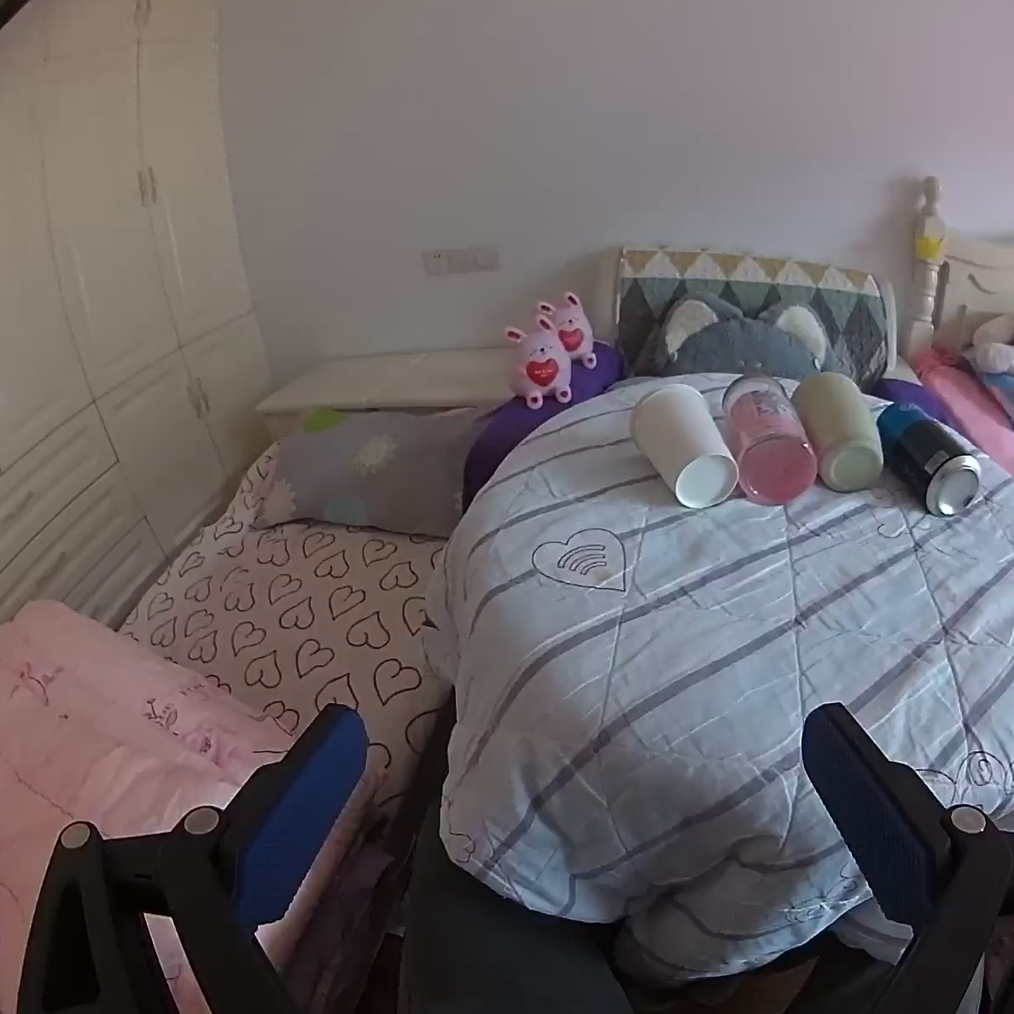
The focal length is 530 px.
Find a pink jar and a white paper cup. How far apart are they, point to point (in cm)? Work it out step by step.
Pink jar: at (765, 432), depth ≈ 38.3 cm
White paper cup: at (675, 432), depth ≈ 39.7 cm
Difference in the image plane ≈ 6.9 cm
Depth difference = 39.7 - 38.3 = 1.4 cm
Straight-line distance = √(difference in the image plane² + depth difference²) = √(6.9² + 1.4²) = 7.0 cm
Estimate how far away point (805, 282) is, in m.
1.062
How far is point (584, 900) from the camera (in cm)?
33.4
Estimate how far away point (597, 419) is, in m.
0.537
